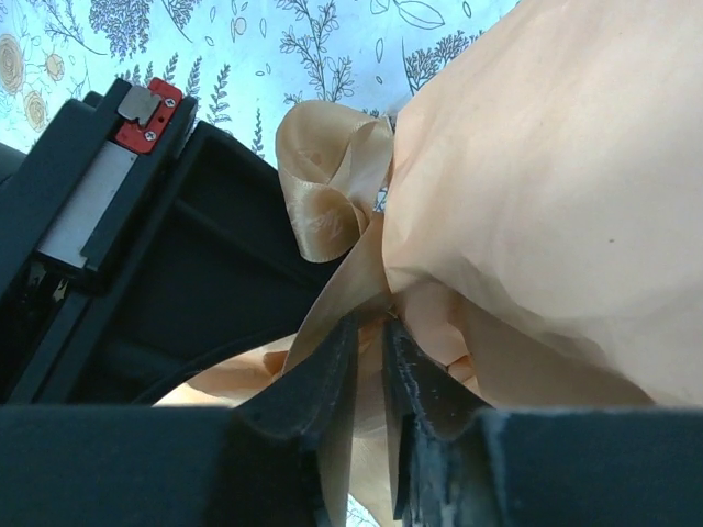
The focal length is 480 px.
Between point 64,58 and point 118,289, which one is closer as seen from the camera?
point 118,289

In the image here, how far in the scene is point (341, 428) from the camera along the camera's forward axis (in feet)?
0.307

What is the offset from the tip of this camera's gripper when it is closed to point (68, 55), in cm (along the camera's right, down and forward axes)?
(-18.0, -14.9, 15.1)

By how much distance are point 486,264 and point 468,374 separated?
2.25 inches

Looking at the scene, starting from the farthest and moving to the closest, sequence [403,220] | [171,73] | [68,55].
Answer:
[68,55]
[171,73]
[403,220]

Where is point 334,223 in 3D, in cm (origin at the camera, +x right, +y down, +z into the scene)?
(-0.5, -1.2, 14.6)

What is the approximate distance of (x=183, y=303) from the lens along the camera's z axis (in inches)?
4.97

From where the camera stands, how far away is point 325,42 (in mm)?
203

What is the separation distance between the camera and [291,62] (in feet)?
0.700

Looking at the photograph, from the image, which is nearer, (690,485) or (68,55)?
(690,485)

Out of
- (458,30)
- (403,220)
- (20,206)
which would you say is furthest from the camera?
(458,30)

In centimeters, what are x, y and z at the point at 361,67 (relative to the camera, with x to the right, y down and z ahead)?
(0.5, -8.1, 19.6)

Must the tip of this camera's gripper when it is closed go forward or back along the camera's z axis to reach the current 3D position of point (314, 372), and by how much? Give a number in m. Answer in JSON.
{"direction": "back", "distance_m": 0.053}

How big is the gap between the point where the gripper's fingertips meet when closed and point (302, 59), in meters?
0.129

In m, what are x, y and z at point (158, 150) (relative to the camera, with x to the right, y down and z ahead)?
(-0.045, -0.026, 0.113)

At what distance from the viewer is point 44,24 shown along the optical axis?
1.007 feet

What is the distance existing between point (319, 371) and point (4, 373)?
67mm

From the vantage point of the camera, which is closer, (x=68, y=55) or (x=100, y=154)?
(x=100, y=154)

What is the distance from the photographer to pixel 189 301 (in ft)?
0.416

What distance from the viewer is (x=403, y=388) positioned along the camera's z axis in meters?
0.088

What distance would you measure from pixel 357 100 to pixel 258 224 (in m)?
0.086

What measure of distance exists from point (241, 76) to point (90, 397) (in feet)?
0.556

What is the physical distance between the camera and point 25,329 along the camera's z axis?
0.342 feet

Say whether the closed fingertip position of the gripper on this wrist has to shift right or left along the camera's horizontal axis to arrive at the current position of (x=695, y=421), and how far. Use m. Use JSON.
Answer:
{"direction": "right", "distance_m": 0.018}

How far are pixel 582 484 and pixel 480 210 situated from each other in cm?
8.0

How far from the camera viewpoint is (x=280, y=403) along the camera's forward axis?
0.079 metres

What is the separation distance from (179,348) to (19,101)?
315 millimetres
